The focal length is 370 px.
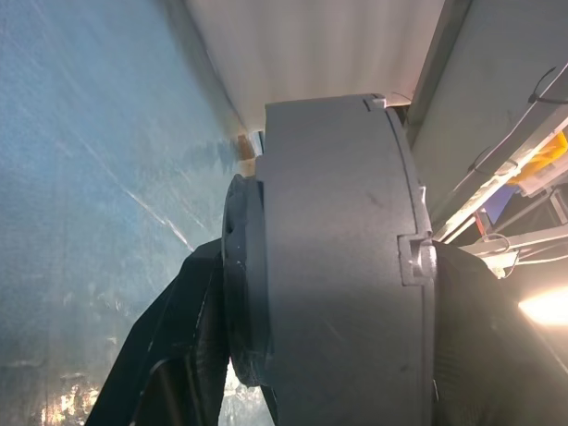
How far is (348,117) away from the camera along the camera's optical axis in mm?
85

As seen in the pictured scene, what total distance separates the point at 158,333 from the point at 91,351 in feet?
0.39

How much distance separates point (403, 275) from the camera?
0.219ft

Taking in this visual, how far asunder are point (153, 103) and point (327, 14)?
0.45 m

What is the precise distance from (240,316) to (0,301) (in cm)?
9.6

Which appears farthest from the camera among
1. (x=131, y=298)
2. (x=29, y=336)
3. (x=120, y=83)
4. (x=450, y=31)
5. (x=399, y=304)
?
(x=450, y=31)

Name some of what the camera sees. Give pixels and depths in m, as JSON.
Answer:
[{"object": "housing", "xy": [339, 269], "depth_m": 0.067}]

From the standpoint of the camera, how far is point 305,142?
0.262 ft

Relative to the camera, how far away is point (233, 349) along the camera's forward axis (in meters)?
0.08

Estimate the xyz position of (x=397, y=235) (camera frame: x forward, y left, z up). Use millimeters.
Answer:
(69, -22, -4)

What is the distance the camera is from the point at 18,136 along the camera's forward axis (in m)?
0.14

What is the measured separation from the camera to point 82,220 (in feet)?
0.57

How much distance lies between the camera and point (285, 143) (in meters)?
0.08

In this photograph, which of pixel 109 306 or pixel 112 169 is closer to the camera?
pixel 109 306

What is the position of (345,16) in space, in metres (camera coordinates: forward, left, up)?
(0.640, -0.110, 0.351)

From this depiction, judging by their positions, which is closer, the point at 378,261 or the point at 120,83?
the point at 378,261

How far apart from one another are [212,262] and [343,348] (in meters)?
0.03

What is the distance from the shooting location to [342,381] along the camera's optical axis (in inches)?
2.63
